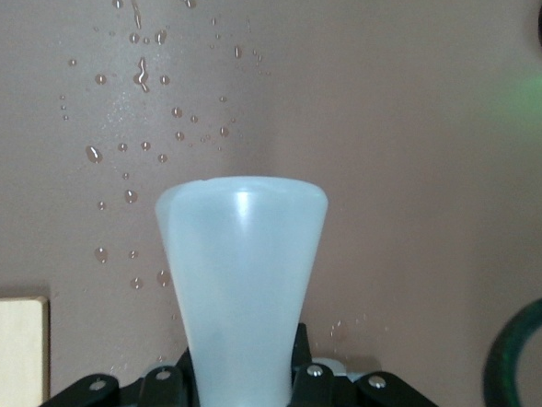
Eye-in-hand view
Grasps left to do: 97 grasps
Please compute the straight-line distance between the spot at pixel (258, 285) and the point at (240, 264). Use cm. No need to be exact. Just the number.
1

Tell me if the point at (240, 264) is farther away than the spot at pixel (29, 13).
No.

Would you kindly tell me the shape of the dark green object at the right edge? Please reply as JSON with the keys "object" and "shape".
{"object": "dark green object at the right edge", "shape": "curved, like part of a ring"}

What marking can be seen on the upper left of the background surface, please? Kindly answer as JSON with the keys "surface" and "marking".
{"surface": "background, upper left", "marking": "scattered clear droplets"}

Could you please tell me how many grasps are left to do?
97 grasps

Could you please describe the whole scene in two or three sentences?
A pale, translucent bluish-white object stands in the middle of the view, with black gripper parts and metal screws around its lower end. Behind it is a smooth grey-beige surface dotted with clear droplets. A cream-coloured piece shows at the lower left, and a dark green curved object shows at the lower right.

